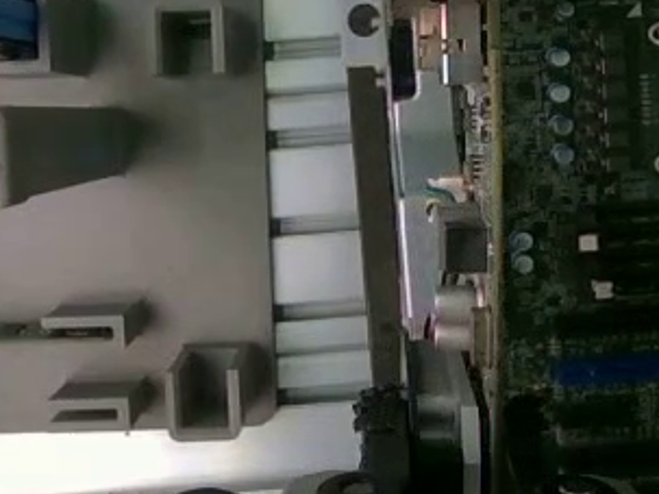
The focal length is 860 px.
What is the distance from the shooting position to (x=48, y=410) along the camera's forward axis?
0.39 metres

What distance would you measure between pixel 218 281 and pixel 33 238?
0.09 metres

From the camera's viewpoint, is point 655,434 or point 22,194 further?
point 655,434

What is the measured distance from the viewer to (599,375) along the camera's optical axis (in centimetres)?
37.2

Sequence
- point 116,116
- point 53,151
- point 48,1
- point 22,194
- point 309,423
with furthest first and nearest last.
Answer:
point 309,423
point 116,116
point 48,1
point 53,151
point 22,194

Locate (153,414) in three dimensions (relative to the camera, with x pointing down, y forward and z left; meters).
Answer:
(0.075, 0.402, 0.079)

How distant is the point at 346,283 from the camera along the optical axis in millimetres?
395

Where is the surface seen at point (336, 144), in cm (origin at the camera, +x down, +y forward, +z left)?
(-4.6, 38.5, -0.3)

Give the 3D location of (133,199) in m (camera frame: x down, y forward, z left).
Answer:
(-0.022, 0.391, 0.087)

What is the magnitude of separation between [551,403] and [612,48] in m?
0.16

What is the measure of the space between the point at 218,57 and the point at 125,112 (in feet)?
0.22

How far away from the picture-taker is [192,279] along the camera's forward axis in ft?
1.30

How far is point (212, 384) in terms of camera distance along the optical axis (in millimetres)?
386

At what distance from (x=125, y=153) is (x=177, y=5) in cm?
7.9

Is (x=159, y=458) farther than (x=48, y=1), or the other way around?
(x=159, y=458)

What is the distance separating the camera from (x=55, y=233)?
39.5 cm

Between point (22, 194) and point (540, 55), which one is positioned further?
point (540, 55)

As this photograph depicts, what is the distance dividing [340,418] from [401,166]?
204 millimetres

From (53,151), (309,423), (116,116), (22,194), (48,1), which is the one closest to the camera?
(22,194)

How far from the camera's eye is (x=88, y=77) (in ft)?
1.26

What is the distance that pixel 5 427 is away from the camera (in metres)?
0.41

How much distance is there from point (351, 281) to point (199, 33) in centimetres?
12.9

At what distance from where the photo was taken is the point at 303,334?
401 millimetres
